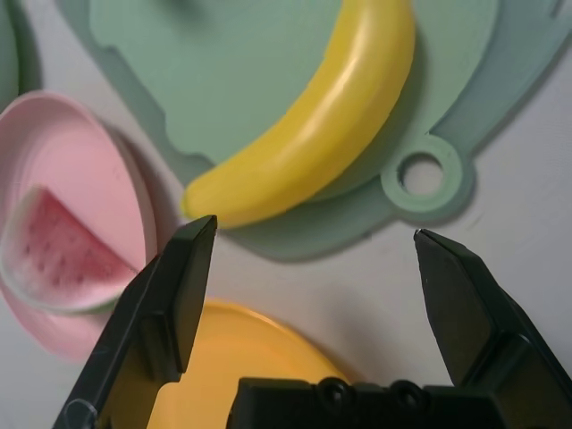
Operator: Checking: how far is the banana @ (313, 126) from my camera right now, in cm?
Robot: 14.4 cm
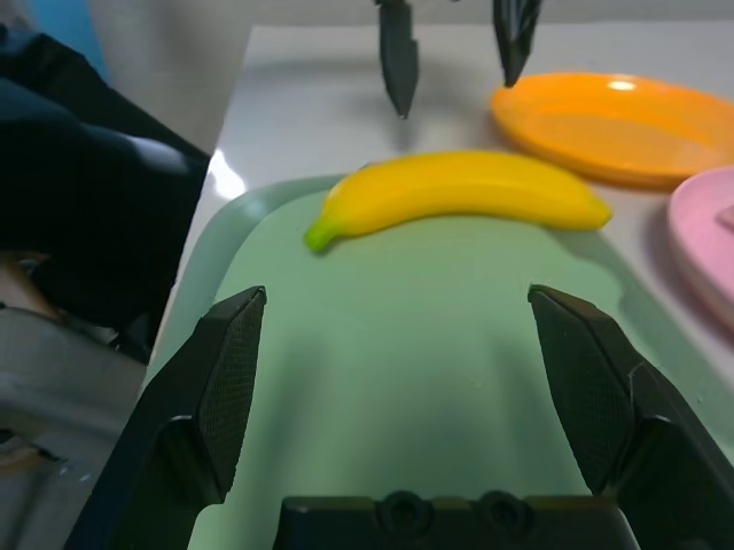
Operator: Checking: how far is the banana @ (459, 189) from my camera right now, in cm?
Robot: 24.2 cm
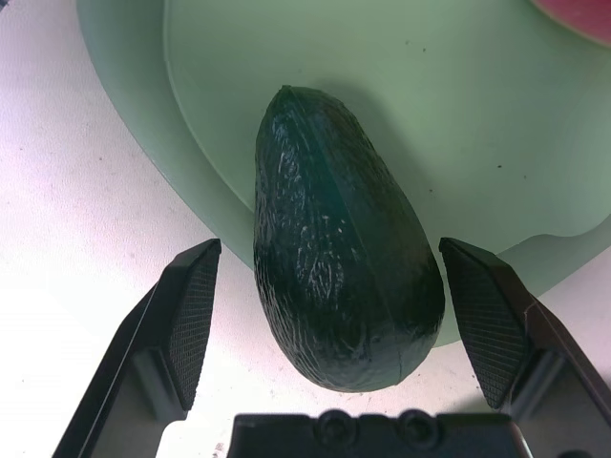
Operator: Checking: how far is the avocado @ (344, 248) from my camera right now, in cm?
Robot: 8.9 cm
